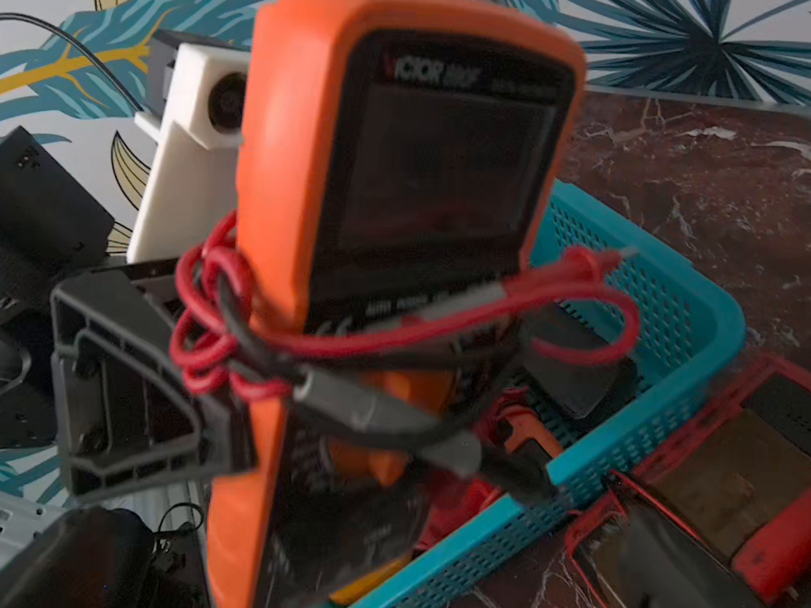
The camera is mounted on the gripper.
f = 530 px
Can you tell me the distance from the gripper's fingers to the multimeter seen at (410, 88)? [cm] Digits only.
7.7
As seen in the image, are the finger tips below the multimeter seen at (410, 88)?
yes
